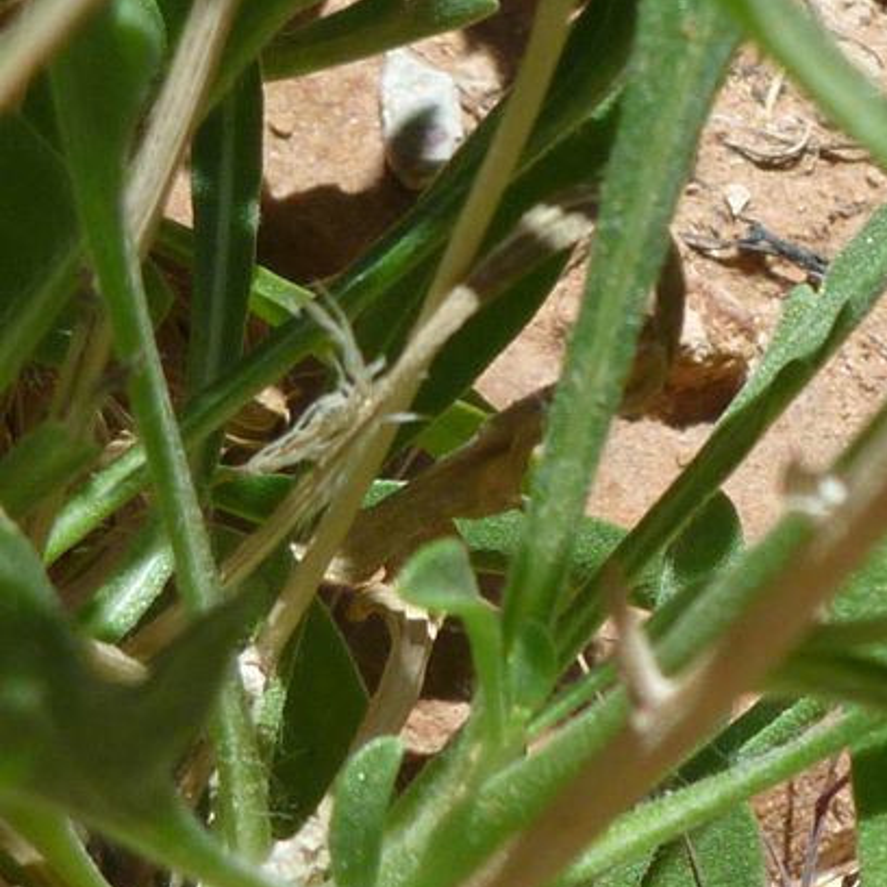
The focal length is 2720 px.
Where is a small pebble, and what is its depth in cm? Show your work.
Position in the image: (418, 118)
Edges: (409, 51), (420, 190)
Size in the image = √((420 - 409)² + (190 - 51)²) = 139 px
True size ≈ 1.2 cm
Depth = focal length · true size / size in the image = 2720 · 1.2 / 139 = 23.5 cm
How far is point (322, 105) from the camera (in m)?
0.229
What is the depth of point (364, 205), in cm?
22.6
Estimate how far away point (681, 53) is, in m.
0.138
